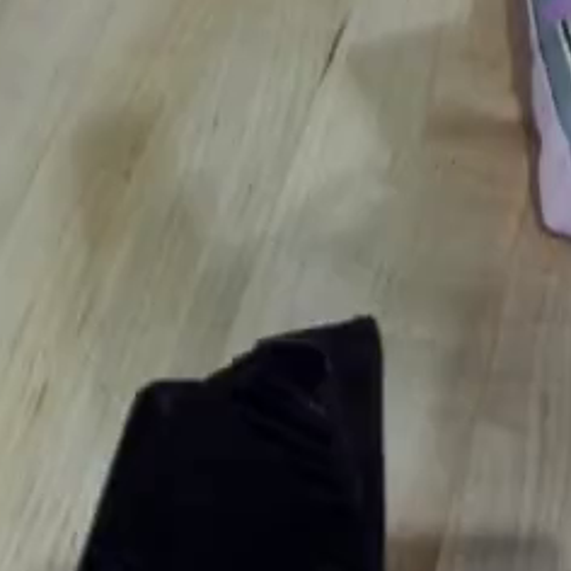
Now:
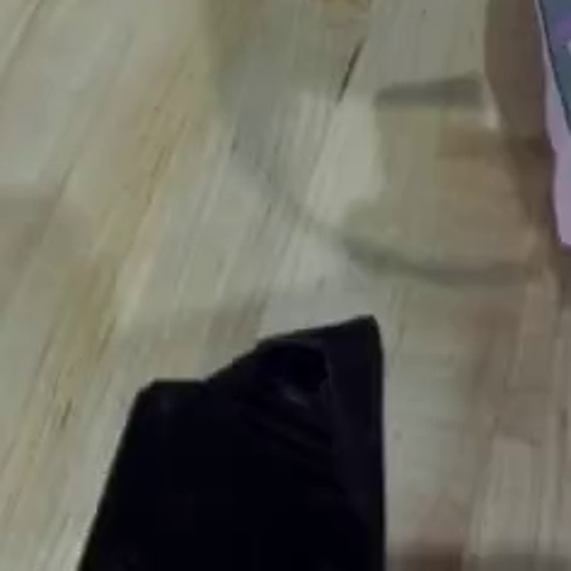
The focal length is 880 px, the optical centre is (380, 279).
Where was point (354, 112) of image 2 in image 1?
[338, 90]
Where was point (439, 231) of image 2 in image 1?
[423, 212]
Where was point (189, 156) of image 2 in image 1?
[170, 132]
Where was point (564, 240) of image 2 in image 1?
[550, 224]
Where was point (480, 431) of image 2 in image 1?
[461, 415]
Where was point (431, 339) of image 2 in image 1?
[414, 322]
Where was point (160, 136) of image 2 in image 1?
[140, 112]
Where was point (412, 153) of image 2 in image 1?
[397, 133]
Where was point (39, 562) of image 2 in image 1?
[14, 544]
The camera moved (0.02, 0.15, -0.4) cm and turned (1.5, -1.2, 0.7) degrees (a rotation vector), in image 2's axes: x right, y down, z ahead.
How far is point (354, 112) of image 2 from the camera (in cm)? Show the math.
Match in image 1: (338, 90)
Lens distortion: small
With the camera's turn undone = (338, 90) rotated by (-1.5, 1.2, -0.7) degrees = (354, 115)
Shift in y = 115 - 112 = 3 px, too small to triangulate
Depth ~ 36.1 cm
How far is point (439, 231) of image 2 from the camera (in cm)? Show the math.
Match in image 1: (423, 212)
Lens distortion: small
With the camera's turn undone = (423, 212) rotated by (-1.5, 1.2, -0.7) degrees = (441, 234)
Shift in y = 234 - 231 = 3 px, too small to triangulate
Depth ~ 34.1 cm
